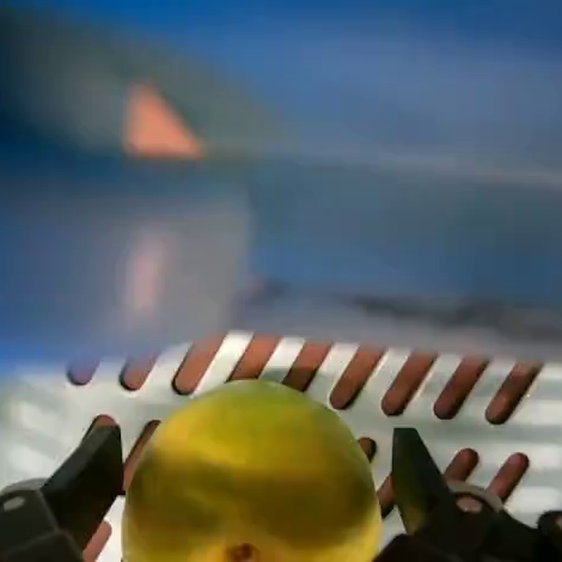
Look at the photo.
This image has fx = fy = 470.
how far from the apple at (251, 476) are the gripper tips right now
Roughly is fine. Answer in a sentence.
I'd put it at 3 cm.
